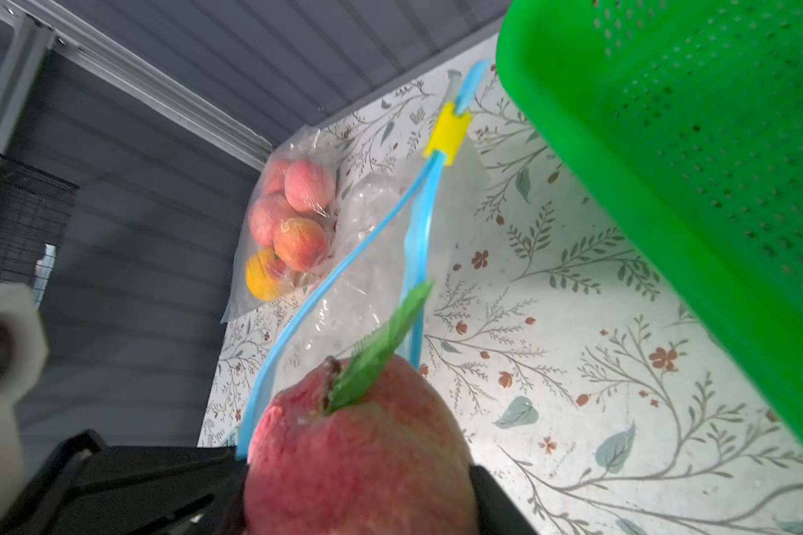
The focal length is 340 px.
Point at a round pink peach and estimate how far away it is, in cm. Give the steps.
Pixel: (309, 181)
Endpoints: (285, 186), (335, 186)
Size in the image = 335 - 285 = 50 px
Actual size ≈ 6.8 cm
Depth = focal length · actual size / size in the image = 340 · 6.8 / 50 = 46.2 cm
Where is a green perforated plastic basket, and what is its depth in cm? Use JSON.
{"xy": [691, 102], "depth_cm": 21.8}
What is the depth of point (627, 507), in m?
0.197
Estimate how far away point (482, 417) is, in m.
0.268
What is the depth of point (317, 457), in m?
0.073
